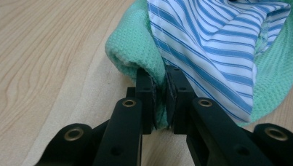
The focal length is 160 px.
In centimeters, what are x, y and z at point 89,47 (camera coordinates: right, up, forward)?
(-4.8, 3.0, 13.3)

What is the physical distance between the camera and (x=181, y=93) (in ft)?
0.249

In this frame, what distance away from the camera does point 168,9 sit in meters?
0.098

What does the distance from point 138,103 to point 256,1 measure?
16.4cm

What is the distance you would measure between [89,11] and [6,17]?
2.99 inches

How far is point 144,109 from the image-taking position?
3.10 inches

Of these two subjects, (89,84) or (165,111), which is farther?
(89,84)

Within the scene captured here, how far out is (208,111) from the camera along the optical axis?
0.220ft

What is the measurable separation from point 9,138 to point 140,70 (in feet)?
0.321

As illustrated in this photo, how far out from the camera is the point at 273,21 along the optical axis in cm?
14.2

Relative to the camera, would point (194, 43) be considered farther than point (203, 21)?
No

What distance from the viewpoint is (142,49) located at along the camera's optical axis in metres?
0.089

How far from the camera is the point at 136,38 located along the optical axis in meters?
0.091

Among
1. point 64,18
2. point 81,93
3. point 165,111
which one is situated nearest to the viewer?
point 165,111

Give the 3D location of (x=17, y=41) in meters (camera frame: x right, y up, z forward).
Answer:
(-0.111, 0.036, 0.134)

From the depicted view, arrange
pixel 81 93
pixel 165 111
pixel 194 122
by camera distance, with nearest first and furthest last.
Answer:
pixel 194 122, pixel 165 111, pixel 81 93

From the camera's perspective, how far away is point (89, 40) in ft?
0.446

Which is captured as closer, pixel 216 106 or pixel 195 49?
pixel 216 106

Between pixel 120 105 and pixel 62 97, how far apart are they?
6.6 cm

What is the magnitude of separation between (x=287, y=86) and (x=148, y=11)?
108 millimetres

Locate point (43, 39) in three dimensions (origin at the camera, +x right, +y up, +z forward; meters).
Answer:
(-0.089, 0.037, 0.136)

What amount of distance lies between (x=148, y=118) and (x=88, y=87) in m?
0.061

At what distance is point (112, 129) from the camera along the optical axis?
0.191 ft
